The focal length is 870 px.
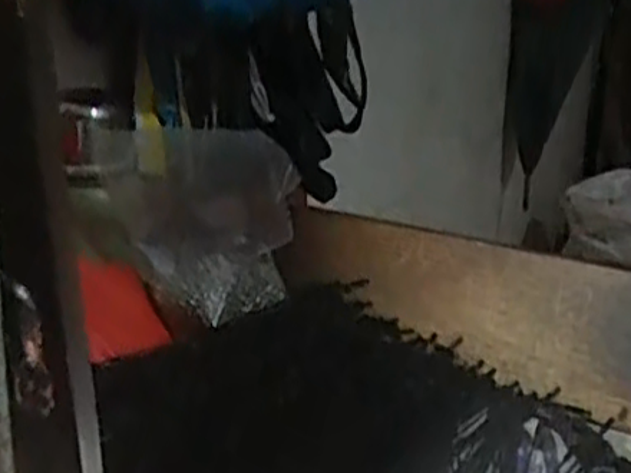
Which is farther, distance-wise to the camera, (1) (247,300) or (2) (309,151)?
(2) (309,151)

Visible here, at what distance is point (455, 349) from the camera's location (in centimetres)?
63.7

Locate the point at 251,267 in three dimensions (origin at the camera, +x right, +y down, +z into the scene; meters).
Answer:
(-0.046, 0.022, 0.631)

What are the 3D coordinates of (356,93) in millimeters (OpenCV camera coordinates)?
(47, -164, 1000)

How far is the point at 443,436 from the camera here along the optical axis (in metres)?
0.567

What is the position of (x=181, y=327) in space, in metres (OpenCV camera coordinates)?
(-0.094, 0.064, 0.610)

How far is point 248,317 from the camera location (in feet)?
1.972

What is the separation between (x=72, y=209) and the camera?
620 millimetres

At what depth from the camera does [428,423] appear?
0.572m

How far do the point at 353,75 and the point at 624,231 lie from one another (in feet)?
5.156

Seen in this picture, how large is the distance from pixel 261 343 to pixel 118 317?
10.3 cm

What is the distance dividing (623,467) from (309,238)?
261 millimetres

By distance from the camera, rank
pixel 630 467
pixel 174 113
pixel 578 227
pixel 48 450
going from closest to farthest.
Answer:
1. pixel 48 450
2. pixel 630 467
3. pixel 174 113
4. pixel 578 227

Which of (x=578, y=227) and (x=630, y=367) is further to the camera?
(x=578, y=227)

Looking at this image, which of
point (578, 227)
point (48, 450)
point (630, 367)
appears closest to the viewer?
point (48, 450)

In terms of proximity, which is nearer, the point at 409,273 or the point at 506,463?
the point at 506,463

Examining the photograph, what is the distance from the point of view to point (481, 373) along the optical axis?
62.5cm

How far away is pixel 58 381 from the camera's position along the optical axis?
0.692 feet

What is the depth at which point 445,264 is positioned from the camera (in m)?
0.619

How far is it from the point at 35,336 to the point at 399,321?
0.461 m

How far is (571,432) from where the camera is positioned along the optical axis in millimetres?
572

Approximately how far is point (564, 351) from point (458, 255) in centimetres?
9.8

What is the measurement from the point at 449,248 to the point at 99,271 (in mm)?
249
